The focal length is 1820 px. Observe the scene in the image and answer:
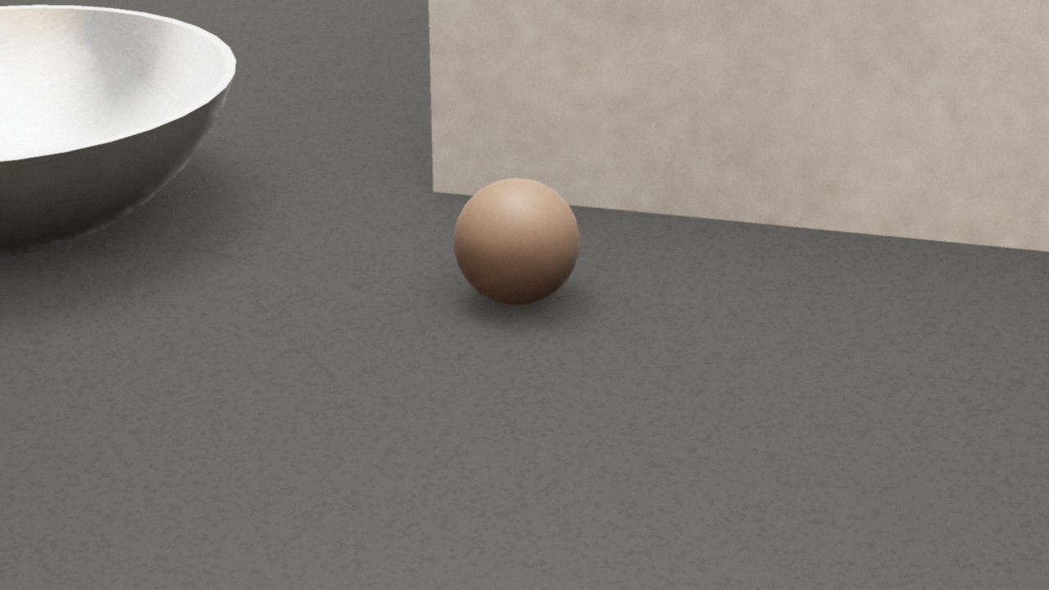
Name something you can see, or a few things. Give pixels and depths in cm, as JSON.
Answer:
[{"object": "ball", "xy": [516, 241], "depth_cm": 51.0}]

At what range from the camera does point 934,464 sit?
0.45 metres

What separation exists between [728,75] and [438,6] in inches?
3.77

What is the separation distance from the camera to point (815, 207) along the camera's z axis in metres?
0.58

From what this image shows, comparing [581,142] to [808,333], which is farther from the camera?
[581,142]

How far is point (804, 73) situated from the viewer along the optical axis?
1.847 ft

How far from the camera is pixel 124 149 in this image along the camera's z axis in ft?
1.73

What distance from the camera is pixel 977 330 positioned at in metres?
0.52

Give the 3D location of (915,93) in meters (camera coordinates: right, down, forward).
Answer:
(0.120, -0.062, 0.557)

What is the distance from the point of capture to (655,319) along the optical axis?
1.718ft

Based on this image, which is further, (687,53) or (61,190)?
(687,53)

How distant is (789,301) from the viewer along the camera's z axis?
534 millimetres

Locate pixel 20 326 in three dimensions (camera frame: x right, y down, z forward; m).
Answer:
(-0.144, 0.009, 0.521)

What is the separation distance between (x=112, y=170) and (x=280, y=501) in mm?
143

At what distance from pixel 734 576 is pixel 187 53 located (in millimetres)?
306

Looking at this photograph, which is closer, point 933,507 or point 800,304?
point 933,507

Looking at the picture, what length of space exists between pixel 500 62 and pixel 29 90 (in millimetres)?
176

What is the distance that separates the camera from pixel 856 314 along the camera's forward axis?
527 mm
